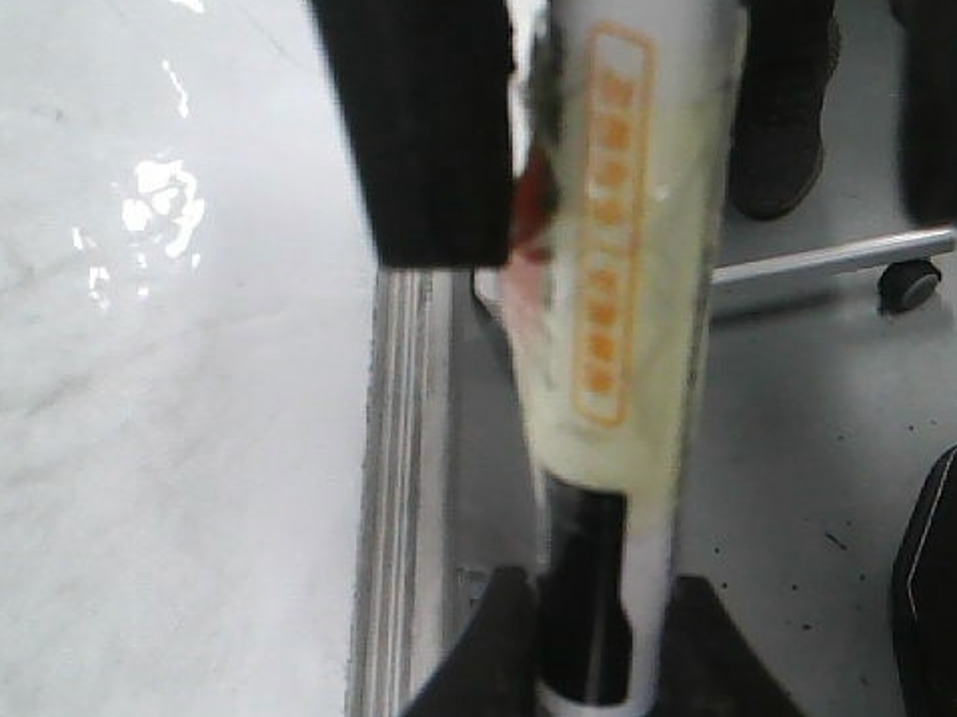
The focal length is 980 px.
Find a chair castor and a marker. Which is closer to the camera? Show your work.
Chair castor: at (907, 285), depth ≈ 107.0 cm
Marker: at (621, 327), depth ≈ 8.4 cm
Compare the depths: 8.4 < 107.0
Closer to the camera: marker
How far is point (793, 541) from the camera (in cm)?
100.7
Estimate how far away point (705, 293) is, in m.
0.09
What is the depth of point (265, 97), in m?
0.24
